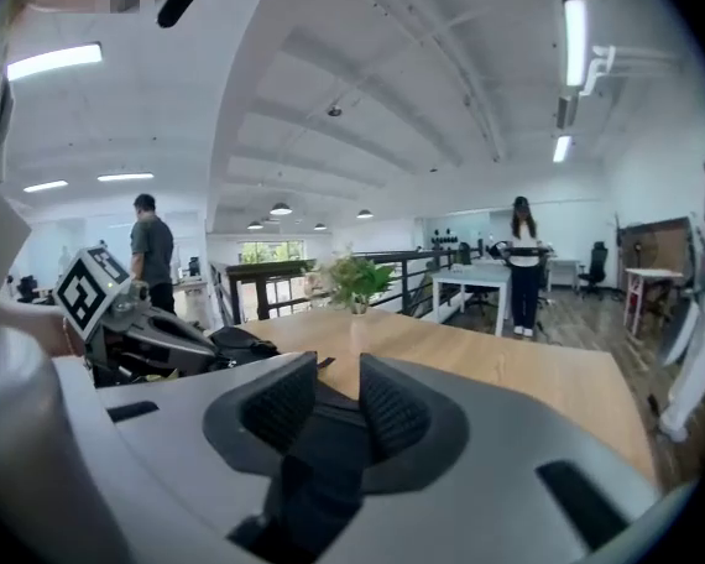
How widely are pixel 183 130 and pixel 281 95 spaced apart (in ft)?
6.490

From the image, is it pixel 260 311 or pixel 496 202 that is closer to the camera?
pixel 260 311

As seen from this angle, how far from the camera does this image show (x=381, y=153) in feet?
13.222

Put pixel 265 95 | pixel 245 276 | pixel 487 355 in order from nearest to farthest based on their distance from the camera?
pixel 487 355
pixel 245 276
pixel 265 95

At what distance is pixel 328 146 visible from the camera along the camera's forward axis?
362.4 cm

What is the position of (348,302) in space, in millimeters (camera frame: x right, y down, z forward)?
(-11, 55, 496)

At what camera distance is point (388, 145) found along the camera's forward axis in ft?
12.193

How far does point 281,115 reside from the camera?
7.902 ft

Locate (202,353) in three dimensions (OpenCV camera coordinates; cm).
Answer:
(-16.5, 8.4, 16.7)

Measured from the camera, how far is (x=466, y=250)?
115.67 inches

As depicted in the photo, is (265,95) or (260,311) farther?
(265,95)

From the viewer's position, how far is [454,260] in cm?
291.7

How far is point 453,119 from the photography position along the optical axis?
2540 millimetres

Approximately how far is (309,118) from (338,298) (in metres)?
3.834

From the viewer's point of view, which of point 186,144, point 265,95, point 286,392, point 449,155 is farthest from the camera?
point 449,155

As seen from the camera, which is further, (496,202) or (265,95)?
(496,202)

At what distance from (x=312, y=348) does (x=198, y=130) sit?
4.220m

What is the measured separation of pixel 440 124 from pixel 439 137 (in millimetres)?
551

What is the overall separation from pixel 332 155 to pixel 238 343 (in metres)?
4.972

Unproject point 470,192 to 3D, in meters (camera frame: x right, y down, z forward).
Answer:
(3.358, -2.428, 4.445)

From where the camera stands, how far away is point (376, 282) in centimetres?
49.3

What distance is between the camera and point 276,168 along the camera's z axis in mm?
3883

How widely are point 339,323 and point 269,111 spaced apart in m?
3.682
